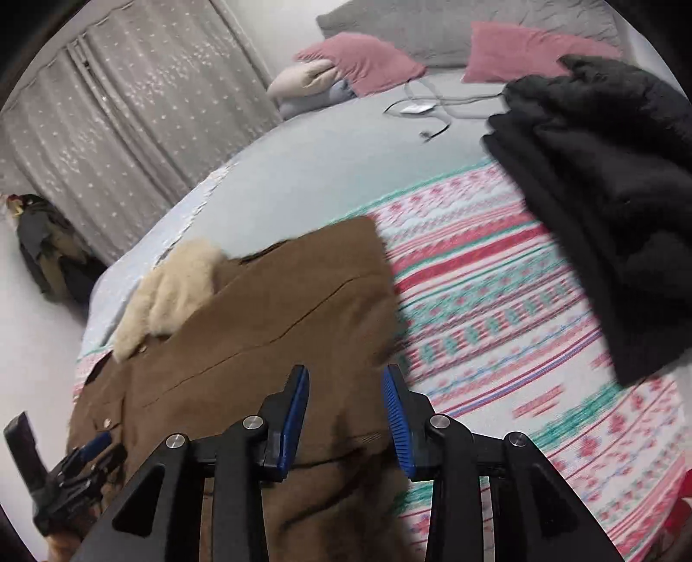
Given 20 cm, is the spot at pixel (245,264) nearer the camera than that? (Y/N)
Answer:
N
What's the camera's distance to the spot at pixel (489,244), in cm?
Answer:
Looks like 22.0 cm.
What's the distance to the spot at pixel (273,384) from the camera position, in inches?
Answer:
Depth: 7.3 in.
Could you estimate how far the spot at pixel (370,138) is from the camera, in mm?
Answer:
516 mm, roughly.
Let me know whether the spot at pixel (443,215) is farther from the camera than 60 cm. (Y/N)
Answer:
N
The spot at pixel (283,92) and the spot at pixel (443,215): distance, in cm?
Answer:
approx 139.7 cm
